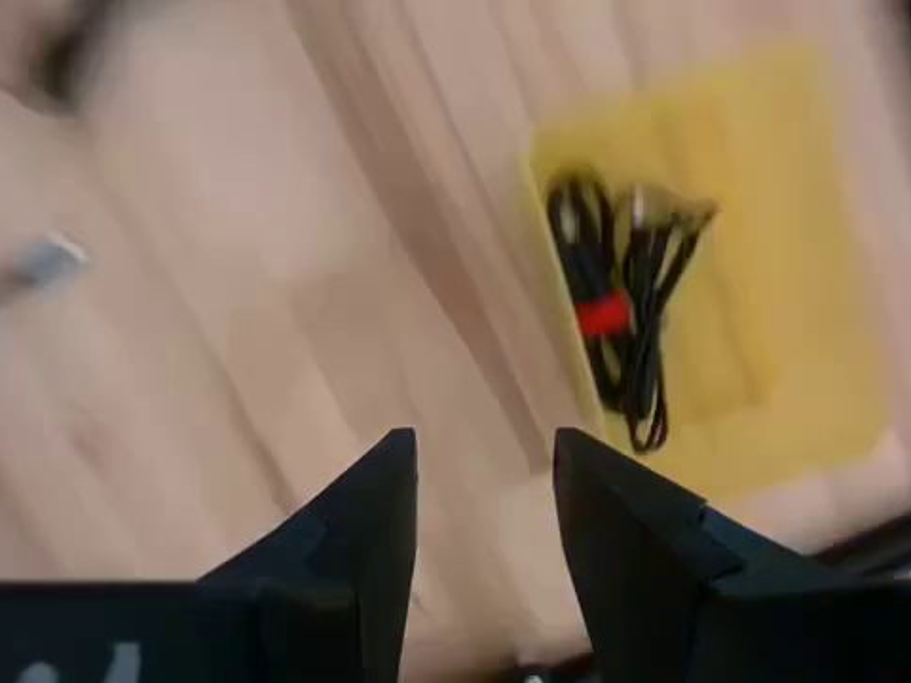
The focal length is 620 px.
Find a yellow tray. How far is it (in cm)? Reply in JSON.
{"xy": [718, 135], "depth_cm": 31.4}
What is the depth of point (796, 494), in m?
0.362
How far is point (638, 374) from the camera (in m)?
0.330
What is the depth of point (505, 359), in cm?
33.4
